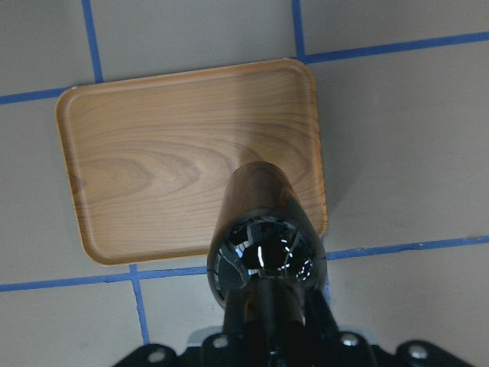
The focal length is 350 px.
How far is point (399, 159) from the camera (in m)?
0.427
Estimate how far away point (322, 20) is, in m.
0.405
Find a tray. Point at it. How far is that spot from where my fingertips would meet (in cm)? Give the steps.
Where the fingertips would meet: pixel (274, 311), depth ≈ 16.0 cm
Tray: pixel (155, 145), depth ≈ 43.1 cm
Ahead = object depth − fingertip depth = 43.1 − 16.0 = 27.1 cm
Right of the fingertips ≈ -12.4 cm
Down from the fingertips ≈ -10.4 cm
Straight-line distance = √(ahead² + right² + down²) = √(27.1² + (-12.4)² + (-10.4)²) = 31.6 cm
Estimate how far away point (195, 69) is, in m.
0.417
